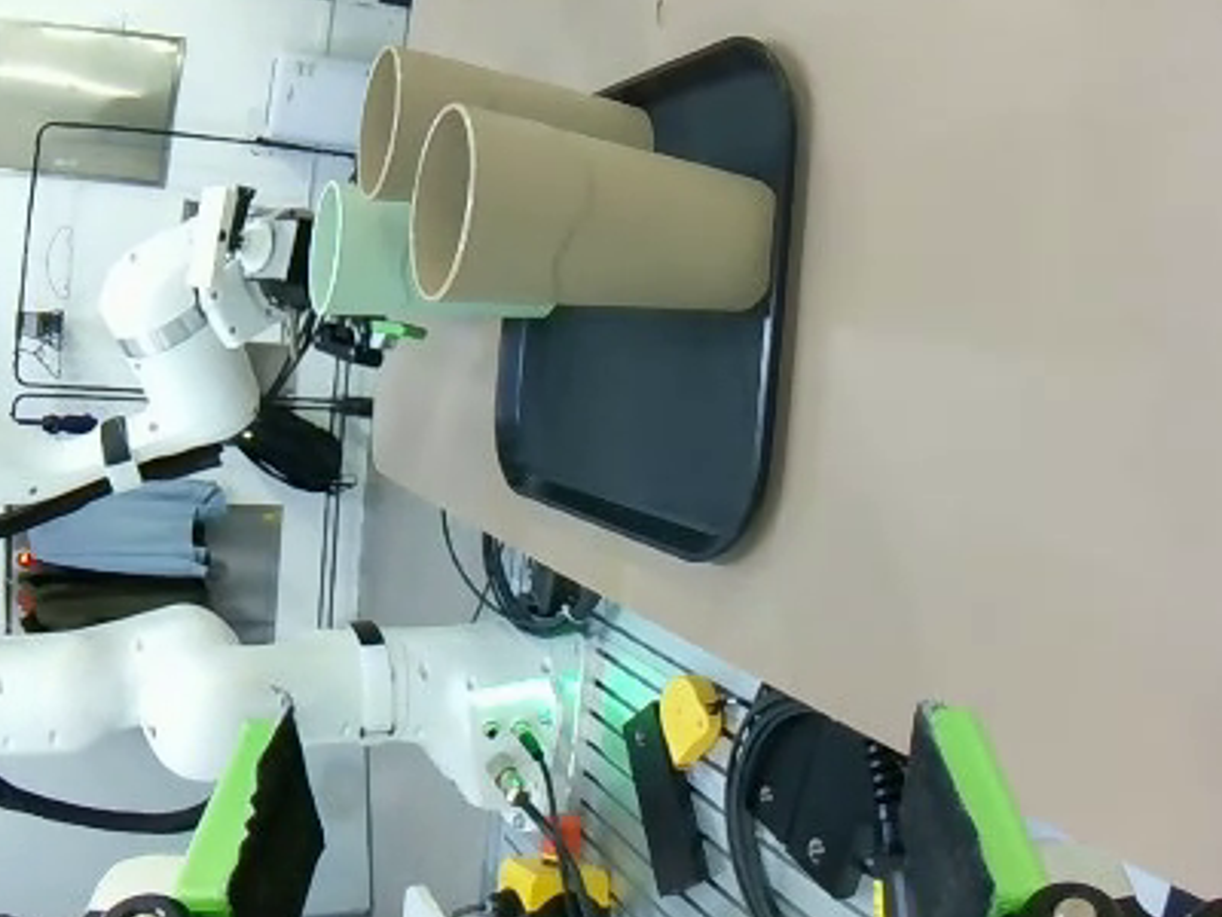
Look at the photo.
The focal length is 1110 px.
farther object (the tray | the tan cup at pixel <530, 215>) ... tray
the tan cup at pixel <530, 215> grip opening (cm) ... 7.2
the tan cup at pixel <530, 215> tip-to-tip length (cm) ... 16.8
